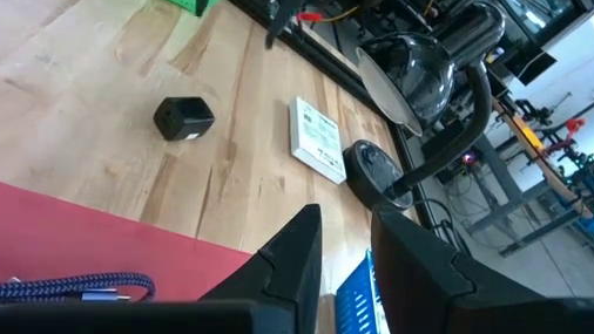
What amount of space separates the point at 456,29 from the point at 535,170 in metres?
3.45

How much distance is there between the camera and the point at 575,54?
12.527ft

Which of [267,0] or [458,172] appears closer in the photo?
[267,0]

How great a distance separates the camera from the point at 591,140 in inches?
142.12

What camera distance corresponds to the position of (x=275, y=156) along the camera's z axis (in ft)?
1.47

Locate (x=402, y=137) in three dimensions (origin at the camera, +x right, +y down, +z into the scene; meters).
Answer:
(0.212, -0.060, 0.762)

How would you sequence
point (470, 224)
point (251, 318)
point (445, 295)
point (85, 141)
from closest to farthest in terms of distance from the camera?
point (251, 318)
point (445, 295)
point (85, 141)
point (470, 224)

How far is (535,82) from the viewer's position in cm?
393.0

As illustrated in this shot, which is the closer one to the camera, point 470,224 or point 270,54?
point 270,54

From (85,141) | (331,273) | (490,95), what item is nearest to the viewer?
(85,141)

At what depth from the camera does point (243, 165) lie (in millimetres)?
400

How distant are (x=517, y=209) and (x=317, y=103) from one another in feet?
9.68

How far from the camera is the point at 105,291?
228 mm

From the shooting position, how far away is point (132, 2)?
44.5 centimetres

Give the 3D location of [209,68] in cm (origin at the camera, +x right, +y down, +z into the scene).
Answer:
(-10.6, -12.0, 47.0)

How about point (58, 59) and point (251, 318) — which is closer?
point (251, 318)

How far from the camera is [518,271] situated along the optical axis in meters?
2.96

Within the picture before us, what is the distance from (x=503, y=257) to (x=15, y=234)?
132.55 inches

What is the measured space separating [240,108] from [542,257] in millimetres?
3930

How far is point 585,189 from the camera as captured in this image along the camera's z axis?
3050 mm

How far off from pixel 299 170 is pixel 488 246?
3.05 meters

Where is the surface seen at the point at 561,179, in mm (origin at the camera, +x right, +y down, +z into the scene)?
(2046, 99, 2838)

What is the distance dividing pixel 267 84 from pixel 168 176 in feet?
0.85
